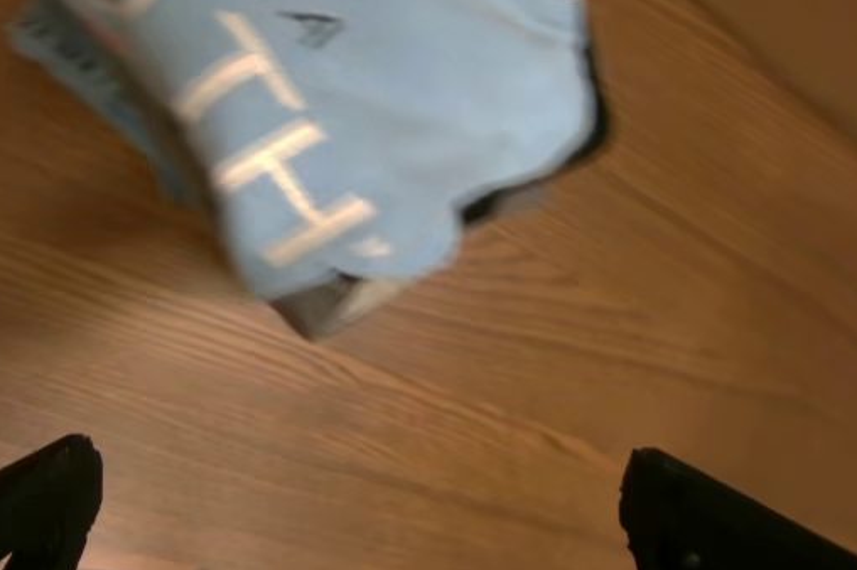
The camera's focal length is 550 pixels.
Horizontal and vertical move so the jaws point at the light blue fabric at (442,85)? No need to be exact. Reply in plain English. The move is 1 inch to the right and 2 inches up.
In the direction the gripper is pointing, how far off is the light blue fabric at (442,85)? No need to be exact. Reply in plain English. Around 5 inches forward.
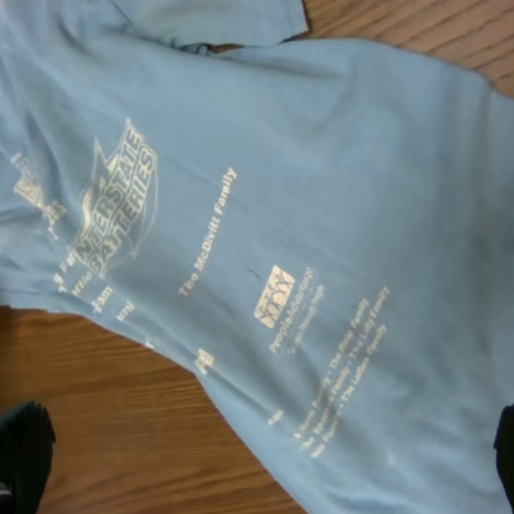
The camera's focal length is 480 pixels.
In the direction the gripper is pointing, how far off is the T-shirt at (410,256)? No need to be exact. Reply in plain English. Around 7 inches forward.
